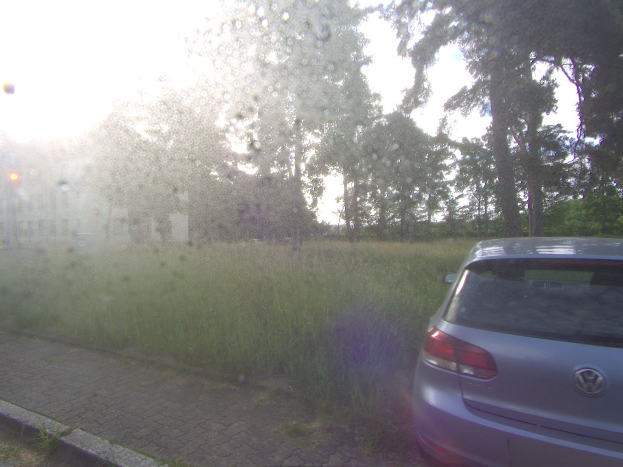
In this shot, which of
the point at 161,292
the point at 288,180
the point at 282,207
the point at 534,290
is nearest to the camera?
the point at 534,290

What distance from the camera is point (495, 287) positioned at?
7.88 ft

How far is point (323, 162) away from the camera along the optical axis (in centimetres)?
1994

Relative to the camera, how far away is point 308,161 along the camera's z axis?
918 inches

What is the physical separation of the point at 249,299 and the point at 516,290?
341cm

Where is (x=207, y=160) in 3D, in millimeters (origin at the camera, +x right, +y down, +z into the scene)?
(-5684, -3848, 20761)

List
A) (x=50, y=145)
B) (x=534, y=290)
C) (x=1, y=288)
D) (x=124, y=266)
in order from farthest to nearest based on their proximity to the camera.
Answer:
(x=50, y=145), (x=1, y=288), (x=124, y=266), (x=534, y=290)

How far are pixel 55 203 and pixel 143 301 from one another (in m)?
57.0

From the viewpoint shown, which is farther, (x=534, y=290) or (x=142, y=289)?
(x=142, y=289)

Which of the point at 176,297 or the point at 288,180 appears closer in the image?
the point at 176,297

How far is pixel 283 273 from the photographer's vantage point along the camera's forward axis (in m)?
4.89

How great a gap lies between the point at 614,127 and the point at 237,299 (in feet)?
21.6

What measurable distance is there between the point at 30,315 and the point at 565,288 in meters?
6.83

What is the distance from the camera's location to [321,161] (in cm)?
1971

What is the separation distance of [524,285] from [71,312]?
605 centimetres

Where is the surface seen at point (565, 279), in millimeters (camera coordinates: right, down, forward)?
(1308, 227, 2011)

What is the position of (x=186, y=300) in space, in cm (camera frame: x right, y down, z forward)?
(-161, 83, 485)

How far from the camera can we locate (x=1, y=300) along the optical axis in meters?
6.51

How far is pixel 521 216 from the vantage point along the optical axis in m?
11.3

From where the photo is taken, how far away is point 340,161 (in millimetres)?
19949

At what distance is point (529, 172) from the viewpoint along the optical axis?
10413 mm

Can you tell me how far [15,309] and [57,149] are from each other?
12.7m

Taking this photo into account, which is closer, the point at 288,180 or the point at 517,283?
the point at 517,283
